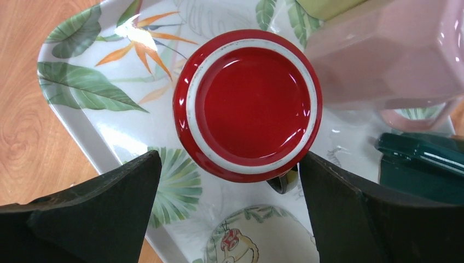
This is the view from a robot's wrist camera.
Question: Turned upside down by a half turn, would the image show the leaf-printed tray located at x=116, y=51 in its right half?
Answer: yes

Question: If the wrist camera rolled 180 degrees about its lens axis, on which side of the red mug located at x=247, y=101 would the pink mug located at x=384, y=51 appear, right or left?
Answer: left

Question: If you scanned the image starting at its right edge, which would you reach last, the red mug located at x=247, y=101 or the pink mug located at x=384, y=51?
Answer: the red mug

